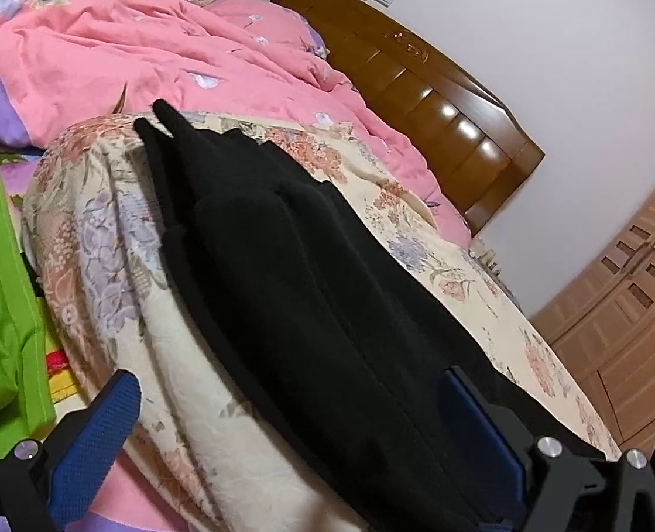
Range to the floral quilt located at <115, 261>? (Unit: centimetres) 15.1 cm.
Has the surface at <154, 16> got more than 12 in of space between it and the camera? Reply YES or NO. YES.
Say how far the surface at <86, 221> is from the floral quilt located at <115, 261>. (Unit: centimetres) 2.9 cm.
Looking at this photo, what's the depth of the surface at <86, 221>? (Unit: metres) 0.151 m.
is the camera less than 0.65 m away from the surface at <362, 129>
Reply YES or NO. NO.
